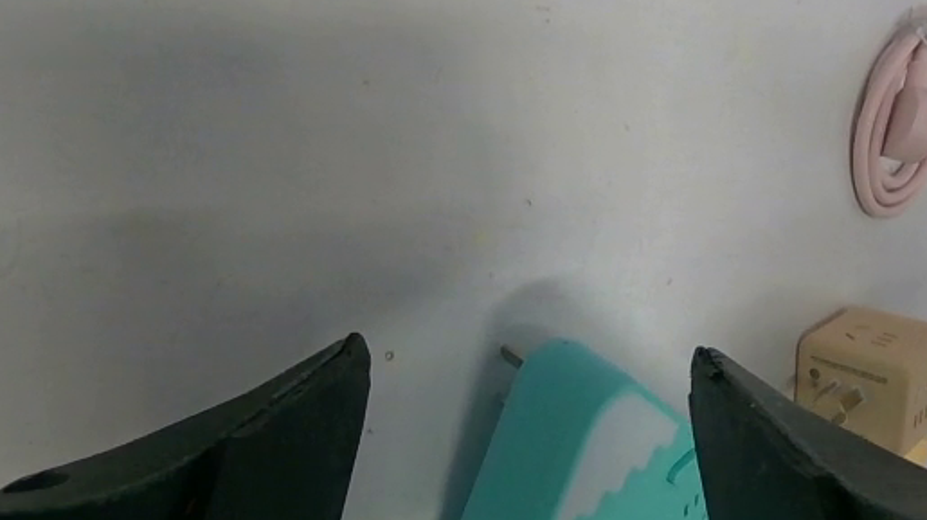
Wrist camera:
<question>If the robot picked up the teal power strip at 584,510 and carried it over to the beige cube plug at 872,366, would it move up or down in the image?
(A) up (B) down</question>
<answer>(A) up</answer>
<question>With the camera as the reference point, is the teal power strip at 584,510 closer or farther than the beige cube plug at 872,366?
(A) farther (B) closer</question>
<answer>(B) closer</answer>
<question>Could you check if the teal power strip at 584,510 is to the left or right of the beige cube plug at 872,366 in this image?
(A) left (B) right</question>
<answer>(A) left</answer>
